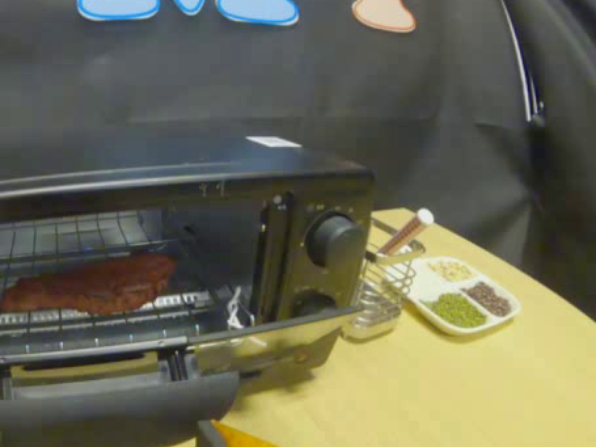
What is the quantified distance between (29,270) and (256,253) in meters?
0.253

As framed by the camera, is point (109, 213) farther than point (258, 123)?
No

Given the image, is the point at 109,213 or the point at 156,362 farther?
the point at 109,213

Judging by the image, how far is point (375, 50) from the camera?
76.9 centimetres

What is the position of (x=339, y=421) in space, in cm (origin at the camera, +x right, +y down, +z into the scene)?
(5.2, 17.5, 31.5)

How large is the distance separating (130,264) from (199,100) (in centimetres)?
32.4

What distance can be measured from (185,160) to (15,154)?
0.463 feet

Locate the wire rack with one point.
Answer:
(58, 313)

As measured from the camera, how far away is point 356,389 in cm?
35.5

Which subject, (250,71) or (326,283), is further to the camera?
(250,71)

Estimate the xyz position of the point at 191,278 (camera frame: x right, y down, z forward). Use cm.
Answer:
(-10.4, 6.2, 40.3)

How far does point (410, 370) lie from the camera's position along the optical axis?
394 millimetres

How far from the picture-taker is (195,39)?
56.8cm

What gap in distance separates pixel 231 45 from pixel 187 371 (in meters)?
0.592

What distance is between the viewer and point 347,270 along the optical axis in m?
0.311

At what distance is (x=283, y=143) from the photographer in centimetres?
34.9

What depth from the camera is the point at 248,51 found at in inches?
24.45

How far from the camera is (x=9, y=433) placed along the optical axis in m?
0.104
